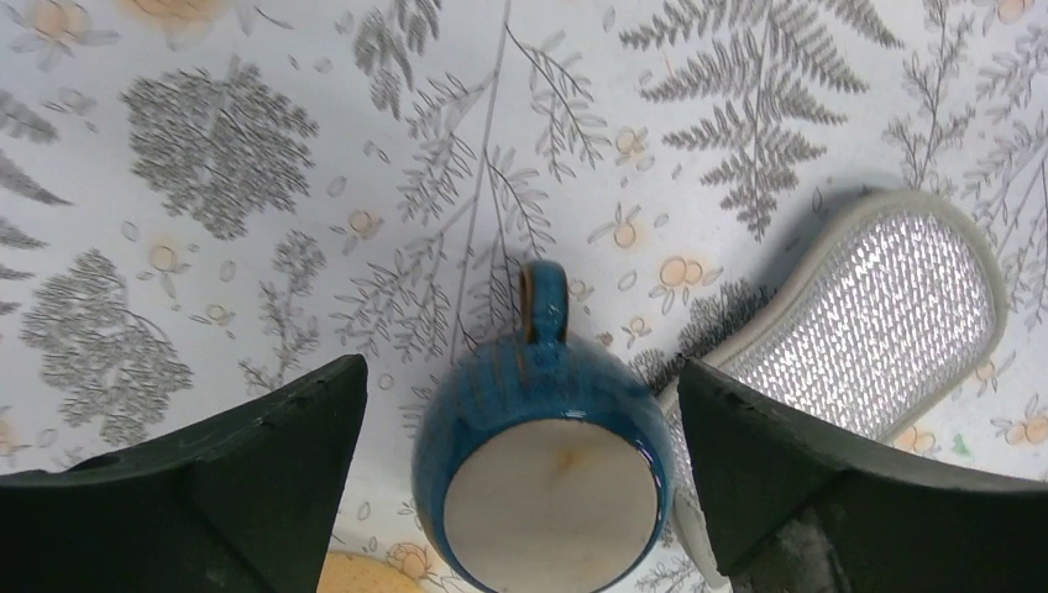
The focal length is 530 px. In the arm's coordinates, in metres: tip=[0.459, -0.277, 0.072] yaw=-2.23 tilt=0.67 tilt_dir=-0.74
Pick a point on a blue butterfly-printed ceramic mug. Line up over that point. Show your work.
Blue butterfly-printed ceramic mug: at (544, 456)
Spot straight below the gripper: (517, 357)
Error right in the picture ≈ 0.006 m
Error up in the picture ≈ -0.023 m
Picture right, in the arm's axes = (cos(yaw), sin(yaw)) = (cos(-2.23), sin(-2.23)) = (-0.612, -0.790)
Picture up, in the arm's axes = (-sin(yaw), cos(yaw)) = (0.790, -0.612)
Move = error right * picture right + error up * picture up = 0.006 * (-0.612, -0.790) + (-0.023) * (0.790, -0.612) = (-0.022, 0.009) m
New position = tip + move = (0.459, -0.277) + (-0.022, 0.009) = (0.437, -0.268) m
Length of the move = sqrt((-0.022)^2 + 0.009^2) = 0.024 m
Lined up before the move (within 0.02 m)? 0.024 >= 0.02, so no
